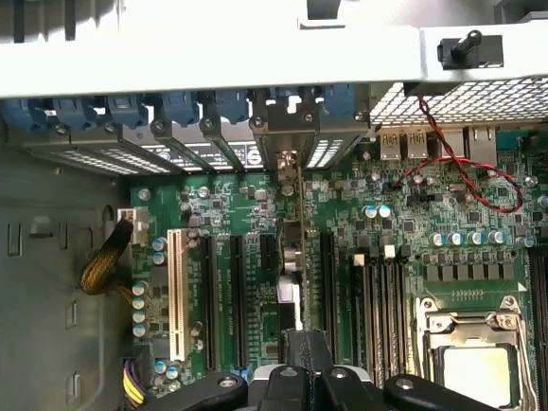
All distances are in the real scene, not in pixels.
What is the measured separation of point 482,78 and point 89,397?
0.814 feet

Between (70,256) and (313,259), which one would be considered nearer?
(70,256)

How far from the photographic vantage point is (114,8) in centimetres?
29.0

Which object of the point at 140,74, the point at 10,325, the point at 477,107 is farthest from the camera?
the point at 477,107

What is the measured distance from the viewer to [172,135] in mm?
158

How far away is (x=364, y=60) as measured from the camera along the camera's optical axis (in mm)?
110

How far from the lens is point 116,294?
25.2 centimetres

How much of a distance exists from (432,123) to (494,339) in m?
0.180

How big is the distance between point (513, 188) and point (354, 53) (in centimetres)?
20.9

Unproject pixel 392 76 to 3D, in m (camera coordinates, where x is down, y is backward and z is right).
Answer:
(-0.039, -0.110, 0.035)

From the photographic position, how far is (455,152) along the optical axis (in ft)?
0.760

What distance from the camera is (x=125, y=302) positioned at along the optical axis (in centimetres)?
26.4

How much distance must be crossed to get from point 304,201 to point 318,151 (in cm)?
7.6

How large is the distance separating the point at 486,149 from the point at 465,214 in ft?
0.163

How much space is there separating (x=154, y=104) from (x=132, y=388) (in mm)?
170

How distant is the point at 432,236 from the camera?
0.255 m

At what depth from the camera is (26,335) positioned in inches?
6.45

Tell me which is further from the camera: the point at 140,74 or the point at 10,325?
the point at 10,325

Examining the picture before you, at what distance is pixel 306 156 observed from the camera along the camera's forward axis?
0.204m

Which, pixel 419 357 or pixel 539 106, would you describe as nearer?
pixel 539 106

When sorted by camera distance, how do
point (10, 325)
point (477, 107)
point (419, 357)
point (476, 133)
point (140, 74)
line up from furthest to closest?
point (419, 357) → point (476, 133) → point (477, 107) → point (10, 325) → point (140, 74)

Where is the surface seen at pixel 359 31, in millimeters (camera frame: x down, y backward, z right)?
(-52, -110, 25)

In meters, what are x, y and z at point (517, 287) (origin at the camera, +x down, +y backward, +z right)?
(0.057, -0.255, 0.168)
